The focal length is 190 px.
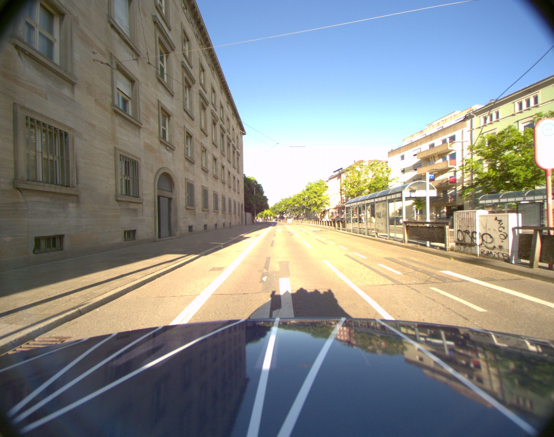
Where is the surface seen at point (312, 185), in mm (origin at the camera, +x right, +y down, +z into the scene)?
(11445, -11699, 64644)

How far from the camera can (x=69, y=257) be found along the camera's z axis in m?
6.89

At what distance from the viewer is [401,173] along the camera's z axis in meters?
40.2

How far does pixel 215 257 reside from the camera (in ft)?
29.3

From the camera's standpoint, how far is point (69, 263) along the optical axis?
681 centimetres

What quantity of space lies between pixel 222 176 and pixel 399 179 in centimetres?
3565

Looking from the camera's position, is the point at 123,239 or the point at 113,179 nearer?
the point at 113,179

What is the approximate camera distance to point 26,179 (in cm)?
597

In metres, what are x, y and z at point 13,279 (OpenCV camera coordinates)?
(-6.93, 1.54, 5.10)

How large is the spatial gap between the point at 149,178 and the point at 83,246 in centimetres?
516

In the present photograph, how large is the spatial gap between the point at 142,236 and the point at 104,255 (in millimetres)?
2398

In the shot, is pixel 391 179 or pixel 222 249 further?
pixel 391 179

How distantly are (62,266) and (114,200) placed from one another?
345cm

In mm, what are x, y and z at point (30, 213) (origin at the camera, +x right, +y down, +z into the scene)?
(-7425, -204, 5824)

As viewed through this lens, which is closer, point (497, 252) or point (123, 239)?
point (497, 252)

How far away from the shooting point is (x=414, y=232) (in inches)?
347

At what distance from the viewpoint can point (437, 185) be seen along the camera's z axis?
31.5 meters

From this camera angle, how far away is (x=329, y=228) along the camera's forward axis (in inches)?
932

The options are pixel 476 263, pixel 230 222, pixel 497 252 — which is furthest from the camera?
pixel 230 222

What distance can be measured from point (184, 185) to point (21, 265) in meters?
10.7

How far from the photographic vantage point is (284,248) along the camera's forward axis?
10602mm

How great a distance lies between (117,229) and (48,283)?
4.54 metres

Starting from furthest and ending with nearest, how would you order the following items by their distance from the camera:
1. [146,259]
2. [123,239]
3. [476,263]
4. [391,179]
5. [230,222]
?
[391,179]
[230,222]
[123,239]
[146,259]
[476,263]
